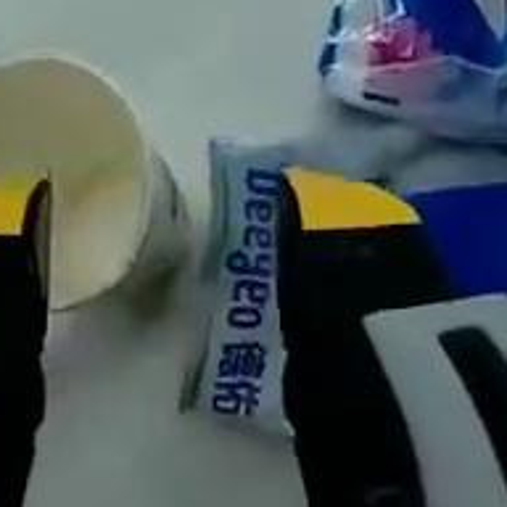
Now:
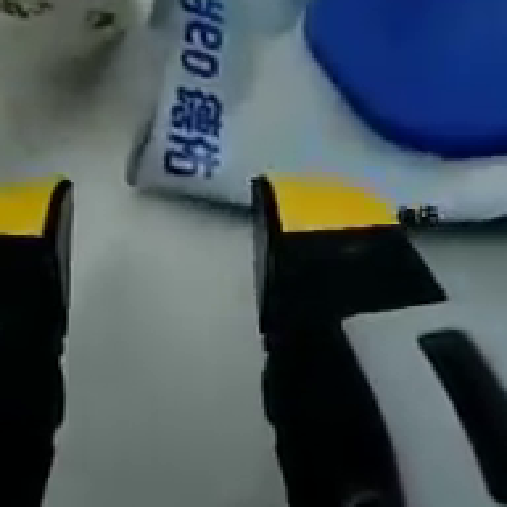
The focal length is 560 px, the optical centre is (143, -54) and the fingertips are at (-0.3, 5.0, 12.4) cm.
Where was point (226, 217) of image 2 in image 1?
[264, 447]
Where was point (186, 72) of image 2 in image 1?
[232, 328]
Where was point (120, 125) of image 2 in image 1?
[170, 365]
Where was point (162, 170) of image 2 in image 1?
[209, 410]
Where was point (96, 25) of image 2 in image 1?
[143, 263]
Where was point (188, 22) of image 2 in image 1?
[236, 282]
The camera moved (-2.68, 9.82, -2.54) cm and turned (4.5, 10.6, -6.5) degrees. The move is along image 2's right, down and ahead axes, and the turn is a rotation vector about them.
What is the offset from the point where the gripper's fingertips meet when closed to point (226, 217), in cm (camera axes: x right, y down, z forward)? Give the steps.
In image 1: (264, 447)
Lens distortion: too large to triangulate
Depth by eye: about 15.0 cm
Right of the camera: about 2.4 cm
Down from the camera: about 8.0 cm
Offset = (right, down, depth) - fingertips = (2.4, 8.0, 15.0) - (-0.3, 5.0, 12.4) = (2.7, 3.0, 2.6) cm
Is that point where the fingertips would close? no
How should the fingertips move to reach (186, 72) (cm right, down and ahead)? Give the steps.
In image 1: (232, 328)
Lens distortion: too large to triangulate
Depth by eye: about 16.8 cm
Right of the camera = (x - centre x) * depth / focal length = (186 - 143) * 16.8 / 560 = 1.3 cm
Down from the camera = (y - centre y) * depth / focal length = (72 - (-54)) * 16.8 / 560 = 3.8 cm
Offset = (right, down, depth) - fingertips = (1.3, 3.8, 16.8) - (-0.3, 5.0, 12.4) = (1.6, -1.2, 4.4) cm
Is that point where the fingertips would close? no
